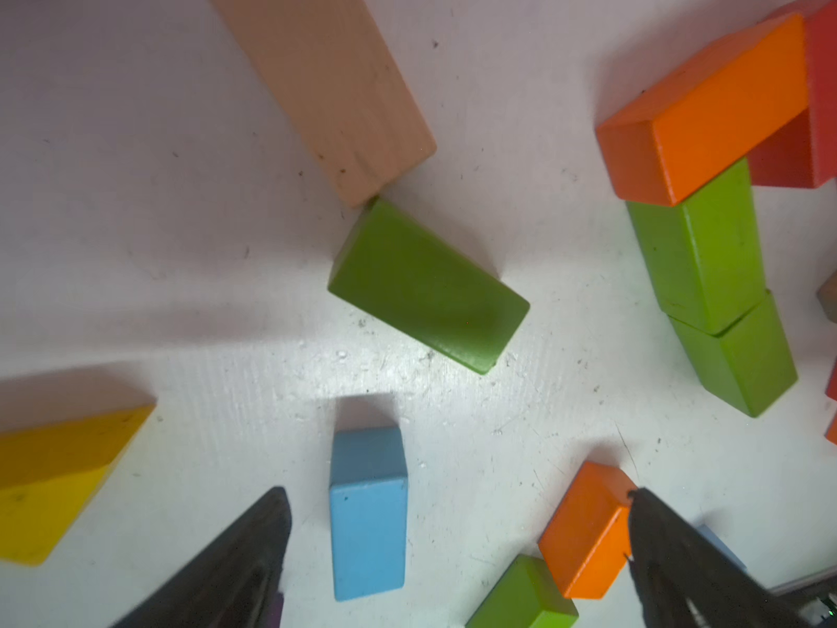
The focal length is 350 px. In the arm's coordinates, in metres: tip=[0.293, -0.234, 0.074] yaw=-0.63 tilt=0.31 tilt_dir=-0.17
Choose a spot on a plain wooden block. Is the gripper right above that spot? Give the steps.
Plain wooden block: at (317, 51)
Going straight down, the gripper lands at: (414, 387)
Gap right in the image ≈ -0.025 m
Gap up in the image ≈ 0.106 m
Image right, in the arm's axes = (cos(yaw), sin(yaw)) = (cos(-0.63), sin(-0.63)) = (0.808, -0.589)
Image up, in the arm's axes = (-sin(yaw), cos(yaw)) = (0.589, 0.808)
Move = gap right × image right + gap up × image up = -0.025 × (0.808, -0.589) + 0.106 × (0.589, 0.808) = (0.042, 0.100) m
Target = tip + move = (0.293, -0.234) + (0.042, 0.100) = (0.335, -0.134) m
Distance to move = √(0.042² + 0.100²) = 0.108 m
Lined up (within 0.02 m)? 0.108 ≥ 0.02, so no
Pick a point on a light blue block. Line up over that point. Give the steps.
Light blue block: at (369, 476)
Going straight down, the gripper lands at: (414, 387)
Gap right in the image ≈ -0.022 m
Gap up in the image ≈ -0.017 m
Image right, in the arm's axes = (cos(yaw), sin(yaw)) = (cos(-0.63), sin(-0.63)) = (0.808, -0.589)
Image up, in the arm's axes = (-sin(yaw), cos(yaw)) = (0.589, 0.808)
Move = gap right × image right + gap up × image up = -0.022 × (0.808, -0.589) + (-0.017) × (0.589, 0.808) = (-0.028, -0.001) m
Target = tip + move = (0.293, -0.234) + (-0.028, -0.001) = (0.265, -0.235) m
Distance to move = √((-0.028)² + (-0.001)²) = 0.028 m
Lined up already (within 0.02 m)? 0.028 ≥ 0.02, so no
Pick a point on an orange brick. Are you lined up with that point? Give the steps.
Orange brick: at (585, 537)
Going straight down, the gripper lands at: (414, 387)
Gap right in the image ≈ 0.081 m
Gap up in the image ≈ -0.083 m
Image right, in the arm's axes = (cos(yaw), sin(yaw)) = (cos(-0.63), sin(-0.63)) = (0.808, -0.589)
Image up, in the arm's axes = (-sin(yaw), cos(yaw)) = (0.589, 0.808)
Move = gap right × image right + gap up × image up = 0.081 × (0.808, -0.589) + (-0.083) × (0.589, 0.808) = (0.017, -0.115) m
Target = tip + move = (0.293, -0.234) + (0.017, -0.115) = (0.310, -0.349) m
Distance to move = √(0.017² + (-0.115)²) = 0.116 m
Lined up (within 0.02 m)? 0.116 ≥ 0.02, so no
